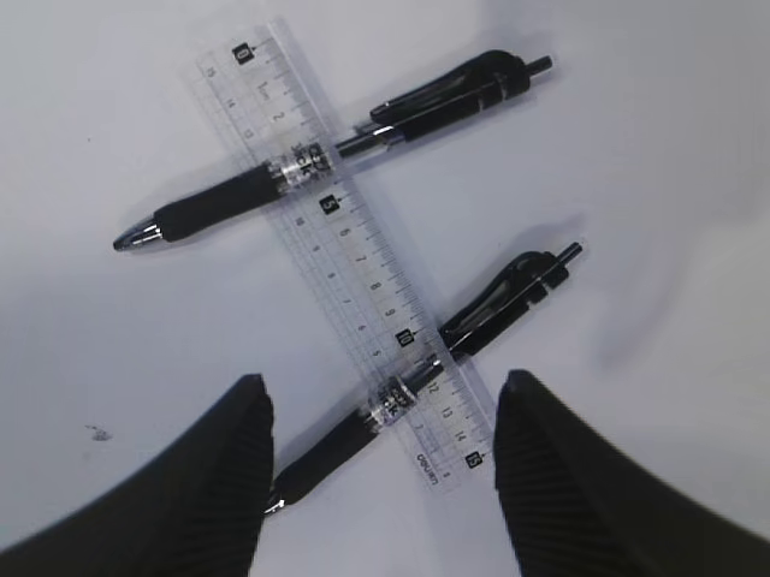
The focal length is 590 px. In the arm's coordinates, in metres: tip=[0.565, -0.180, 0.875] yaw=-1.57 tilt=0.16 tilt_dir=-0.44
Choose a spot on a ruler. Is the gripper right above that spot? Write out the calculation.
Ruler: pixel (349, 257)
Spot straight below the gripper: (362, 283)
Offset right in the picture ≈ -0.004 m
Offset up in the picture ≈ 0.009 m
Picture right, in the arm's axes = (cos(yaw), sin(yaw)) = (cos(-1.57), sin(-1.57)) = (0.001, -1.000)
Picture up, in the arm's axes = (-sin(yaw), cos(yaw)) = (1.000, 0.001)
Move = offset right × picture right + offset up × picture up = -0.004 × (0.001, -1.000) + 0.009 × (1.000, 0.001) = (0.009, 0.004) m
Goal = tip + move = (0.565, -0.180) + (0.009, 0.004) = (0.574, -0.176) m
Distance to move = √(0.009² + 0.004²) = 0.010 m
Lined up (within 0.02 m)? 0.010 < 0.02, so yes
